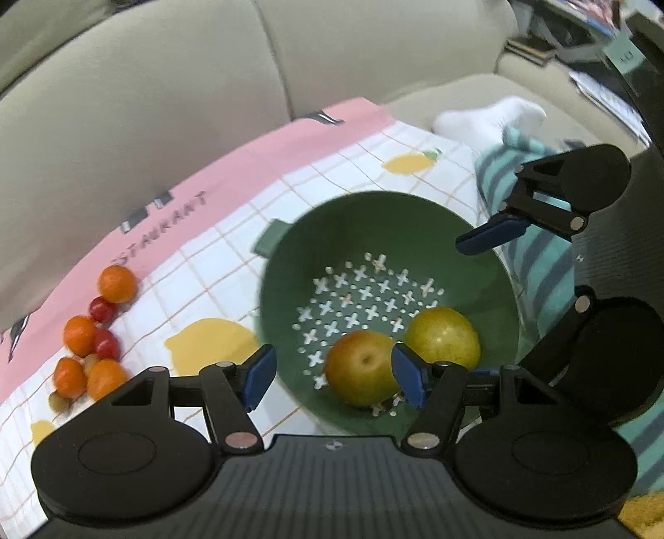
Give me the depth of the spot at pixel (457, 163). -> The spot at pixel (457, 163) sits about 350mm away.
The spot at pixel (559, 108) is how far from the spot at pixel (93, 246)? -> I get 1074mm.
Please determine whether the spot at pixel (93, 246) is closer to the camera than the spot at pixel (559, 108). -> yes
distance camera the spot at pixel (72, 250) -> It's 311mm away.
